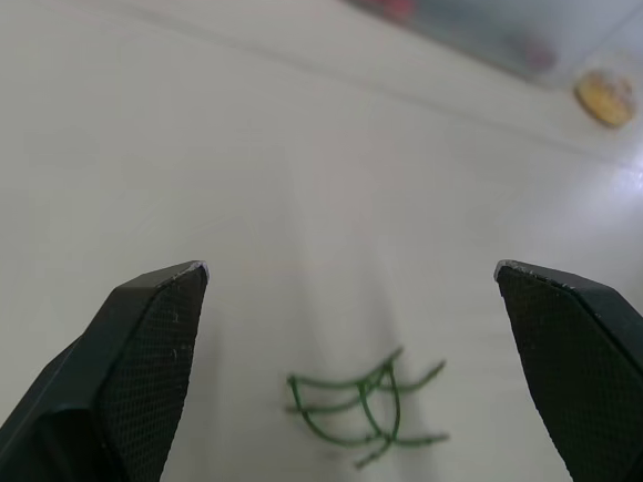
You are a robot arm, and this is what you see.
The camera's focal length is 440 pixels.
(1) Would you say the spot at x=621, y=471 is behind the spot at x=271, y=289, depth-wise, from the camera's view?
A: No
B: Yes
Solution: A: No
(2) What distance is the spot at x=293, y=222 from the camera at?
A: 11 cm
B: 20 cm
C: 6 cm
D: 37 cm
Solution: B: 20 cm
(3) Find the distance between the spot at x=334, y=359 and the camera.
A: 17 cm
B: 33 cm
C: 63 cm
D: 121 cm
Solution: A: 17 cm
(4) Is the spot at x=339, y=465 nearer the camera than the spot at x=87, y=361 is?
A: Yes
B: No
Solution: B: No
